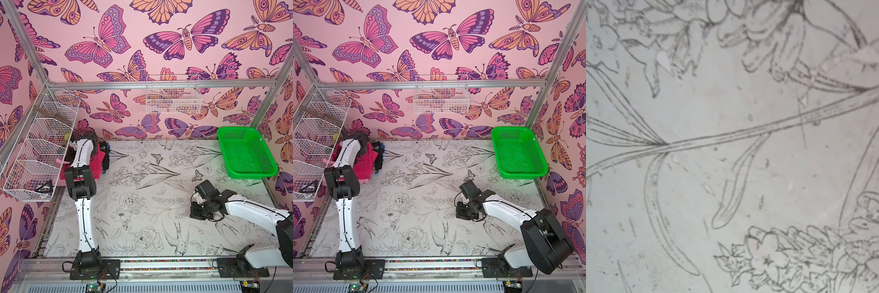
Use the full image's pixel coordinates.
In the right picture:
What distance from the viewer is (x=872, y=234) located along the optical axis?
0.337 feet

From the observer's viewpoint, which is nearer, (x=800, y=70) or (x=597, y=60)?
(x=800, y=70)

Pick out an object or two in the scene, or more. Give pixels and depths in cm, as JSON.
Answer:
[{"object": "bare printed table", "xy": [865, 208], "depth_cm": 10.3}]

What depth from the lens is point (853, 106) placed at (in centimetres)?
9.8

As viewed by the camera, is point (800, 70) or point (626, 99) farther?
point (626, 99)

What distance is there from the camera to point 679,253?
166mm

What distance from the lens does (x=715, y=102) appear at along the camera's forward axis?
0.131 meters

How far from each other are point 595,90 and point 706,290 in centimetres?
8.3

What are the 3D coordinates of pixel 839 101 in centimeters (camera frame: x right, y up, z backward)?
(2.9, 1.2, -10.0)

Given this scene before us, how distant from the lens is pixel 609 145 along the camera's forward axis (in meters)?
0.175

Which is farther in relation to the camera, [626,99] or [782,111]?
[626,99]

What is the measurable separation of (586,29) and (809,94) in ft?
0.302

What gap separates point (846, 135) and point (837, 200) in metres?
0.020

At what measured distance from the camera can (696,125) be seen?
0.459ft

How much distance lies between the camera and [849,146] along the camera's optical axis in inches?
4.00

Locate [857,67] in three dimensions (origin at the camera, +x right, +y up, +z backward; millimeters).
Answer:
(32, 20, -95)

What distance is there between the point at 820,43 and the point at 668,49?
0.185 feet

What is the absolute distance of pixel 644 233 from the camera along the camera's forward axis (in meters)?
0.178
